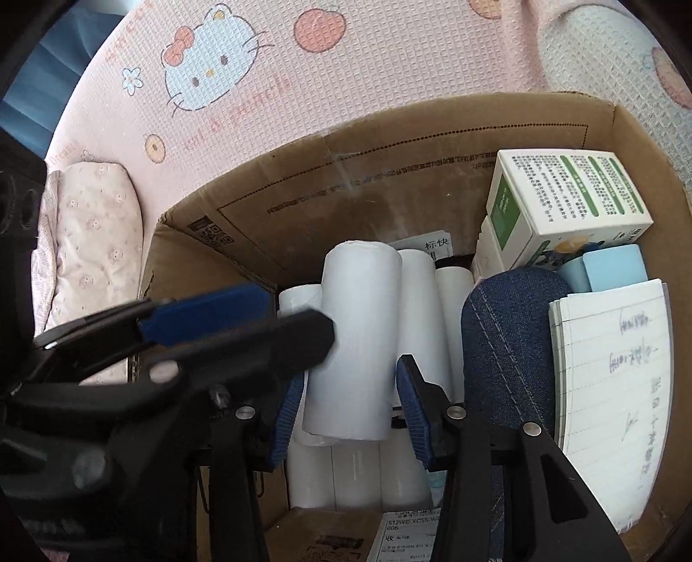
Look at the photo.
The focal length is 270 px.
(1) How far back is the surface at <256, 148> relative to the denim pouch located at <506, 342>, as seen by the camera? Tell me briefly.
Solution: Looks like 20.8 centimeters.
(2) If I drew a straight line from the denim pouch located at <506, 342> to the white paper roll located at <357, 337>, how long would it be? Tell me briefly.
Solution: roughly 6.1 centimeters
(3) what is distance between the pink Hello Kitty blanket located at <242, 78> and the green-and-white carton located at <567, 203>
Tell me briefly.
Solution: Approximately 34.2 centimeters.
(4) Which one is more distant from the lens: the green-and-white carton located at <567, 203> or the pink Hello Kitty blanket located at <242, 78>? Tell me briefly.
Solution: The pink Hello Kitty blanket, I'd say.
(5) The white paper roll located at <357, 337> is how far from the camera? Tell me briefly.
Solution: About 10.9 centimeters.
